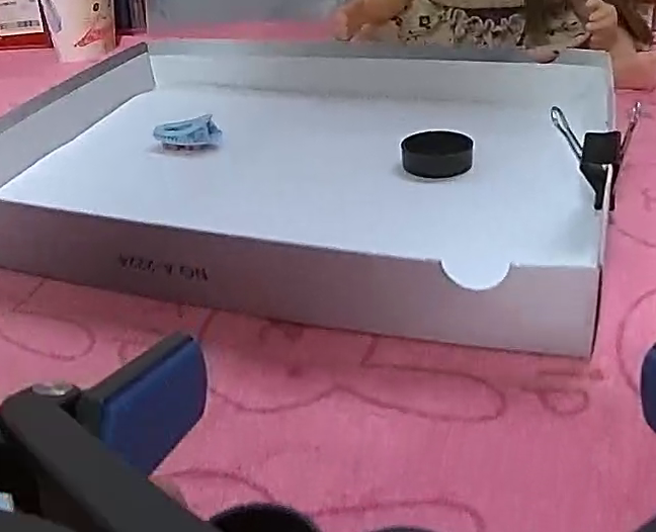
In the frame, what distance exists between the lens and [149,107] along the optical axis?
458 mm

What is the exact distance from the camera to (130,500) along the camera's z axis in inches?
2.80

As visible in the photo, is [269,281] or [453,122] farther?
[453,122]

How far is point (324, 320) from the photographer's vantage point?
0.835 ft

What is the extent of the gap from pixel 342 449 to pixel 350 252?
0.061 m

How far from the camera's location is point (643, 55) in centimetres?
40.7

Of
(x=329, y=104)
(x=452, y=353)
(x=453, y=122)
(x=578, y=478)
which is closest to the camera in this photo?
(x=578, y=478)

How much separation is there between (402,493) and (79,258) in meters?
0.157

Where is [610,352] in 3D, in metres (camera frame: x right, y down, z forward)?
(0.090, 0.030, 0.231)

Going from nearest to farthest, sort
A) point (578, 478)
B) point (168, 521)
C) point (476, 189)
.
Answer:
point (168, 521), point (578, 478), point (476, 189)

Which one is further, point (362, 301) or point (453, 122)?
point (453, 122)

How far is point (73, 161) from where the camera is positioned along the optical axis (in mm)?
399

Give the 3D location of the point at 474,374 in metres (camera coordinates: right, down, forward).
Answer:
(0.045, 0.034, 0.230)

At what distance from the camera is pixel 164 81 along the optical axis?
19.38 inches

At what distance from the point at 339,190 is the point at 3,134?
0.608 ft

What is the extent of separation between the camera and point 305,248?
239mm

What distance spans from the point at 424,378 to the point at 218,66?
31.0cm

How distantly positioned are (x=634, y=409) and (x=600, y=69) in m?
0.244

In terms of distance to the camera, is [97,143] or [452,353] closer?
[452,353]

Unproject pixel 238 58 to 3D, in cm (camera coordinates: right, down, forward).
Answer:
(-5.9, -13.1, 46.7)

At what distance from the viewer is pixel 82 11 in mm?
581

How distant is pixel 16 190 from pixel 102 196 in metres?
0.053

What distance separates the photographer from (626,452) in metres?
0.194
